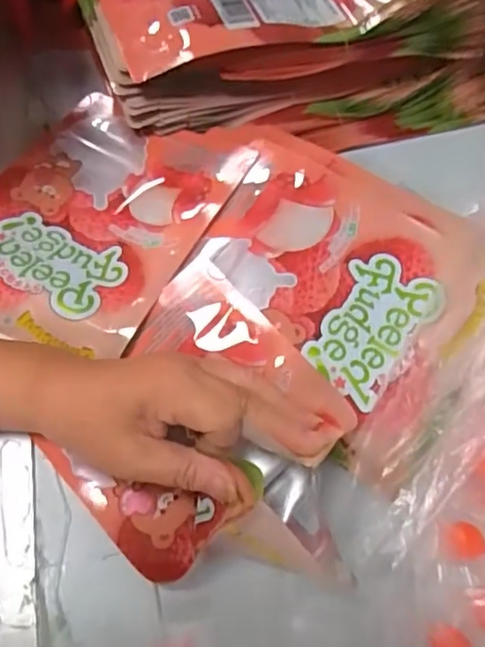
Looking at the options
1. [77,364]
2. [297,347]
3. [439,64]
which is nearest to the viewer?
[77,364]

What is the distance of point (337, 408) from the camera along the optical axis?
0.36m

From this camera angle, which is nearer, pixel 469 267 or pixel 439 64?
pixel 469 267

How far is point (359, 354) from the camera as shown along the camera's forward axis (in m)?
0.37

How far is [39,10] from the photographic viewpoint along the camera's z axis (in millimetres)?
506

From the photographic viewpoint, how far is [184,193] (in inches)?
16.55

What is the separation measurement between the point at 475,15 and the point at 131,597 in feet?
1.48

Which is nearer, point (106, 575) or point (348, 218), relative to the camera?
point (106, 575)

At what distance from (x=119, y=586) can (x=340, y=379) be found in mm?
168

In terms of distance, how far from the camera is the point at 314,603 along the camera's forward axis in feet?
1.12

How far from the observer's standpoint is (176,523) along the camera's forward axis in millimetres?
349

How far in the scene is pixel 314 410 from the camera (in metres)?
0.36

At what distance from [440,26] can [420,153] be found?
98mm

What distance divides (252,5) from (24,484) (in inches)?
13.83

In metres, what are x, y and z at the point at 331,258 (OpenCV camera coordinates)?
(0.056, -0.041, 0.390)

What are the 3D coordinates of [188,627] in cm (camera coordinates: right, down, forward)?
(-2.8, 15.7, 32.1)

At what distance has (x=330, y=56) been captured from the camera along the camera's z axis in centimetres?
43.9

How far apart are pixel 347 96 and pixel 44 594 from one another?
39.9 centimetres

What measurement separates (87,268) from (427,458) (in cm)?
23.5

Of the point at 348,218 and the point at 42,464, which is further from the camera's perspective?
the point at 348,218

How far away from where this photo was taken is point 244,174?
0.41 metres

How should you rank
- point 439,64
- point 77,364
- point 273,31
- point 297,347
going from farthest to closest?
point 439,64 > point 273,31 > point 297,347 > point 77,364

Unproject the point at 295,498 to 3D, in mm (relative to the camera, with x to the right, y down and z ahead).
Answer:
(30, 101, 360)
